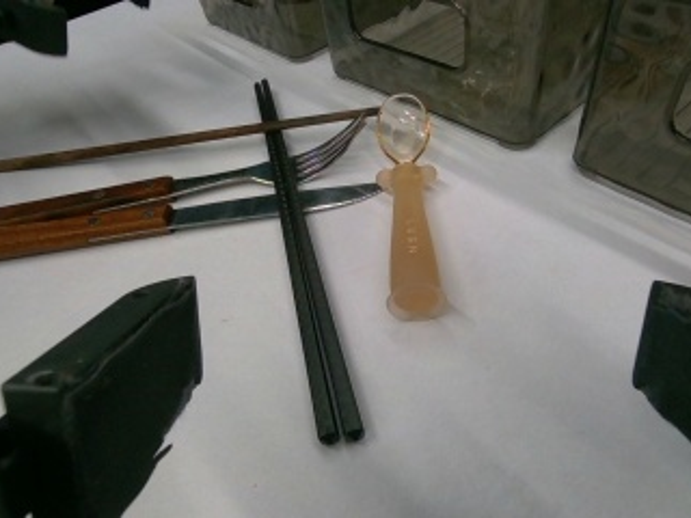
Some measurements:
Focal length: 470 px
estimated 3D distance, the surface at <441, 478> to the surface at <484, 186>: 13 centimeters
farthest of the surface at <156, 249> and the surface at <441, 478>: the surface at <156, 249>
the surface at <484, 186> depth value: 21 centimeters
